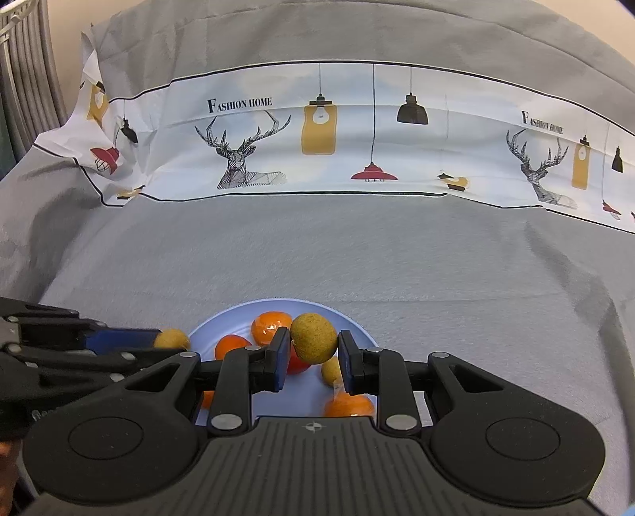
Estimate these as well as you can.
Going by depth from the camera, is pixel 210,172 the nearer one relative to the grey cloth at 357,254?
No.
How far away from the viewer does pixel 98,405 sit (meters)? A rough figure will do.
0.05 m.
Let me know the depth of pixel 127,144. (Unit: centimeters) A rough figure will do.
49 cm.
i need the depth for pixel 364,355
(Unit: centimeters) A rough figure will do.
10 cm.
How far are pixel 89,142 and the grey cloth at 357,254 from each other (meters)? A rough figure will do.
0.53 m.
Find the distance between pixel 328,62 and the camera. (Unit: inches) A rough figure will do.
18 in.
